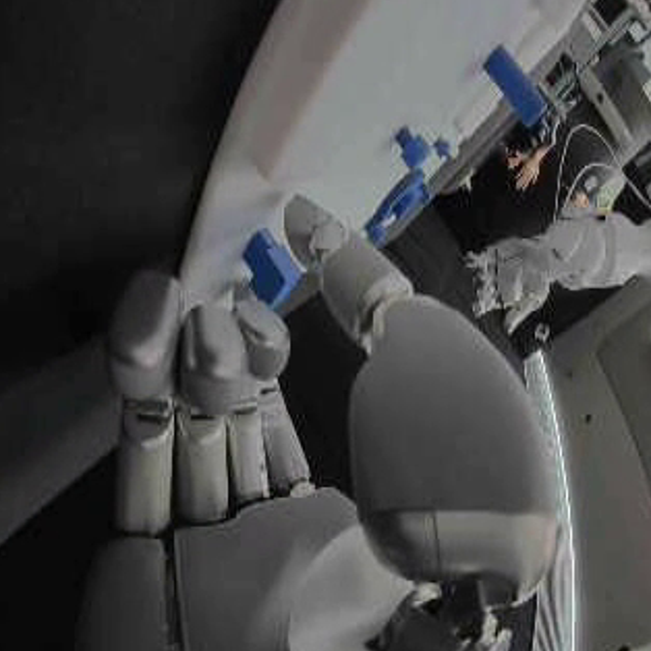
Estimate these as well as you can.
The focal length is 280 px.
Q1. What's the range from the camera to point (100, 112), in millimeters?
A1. 36

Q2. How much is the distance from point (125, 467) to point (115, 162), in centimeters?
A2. 7

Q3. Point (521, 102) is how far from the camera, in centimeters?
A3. 12

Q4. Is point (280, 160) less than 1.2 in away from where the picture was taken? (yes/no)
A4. No

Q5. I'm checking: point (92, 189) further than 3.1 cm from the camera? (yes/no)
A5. Yes

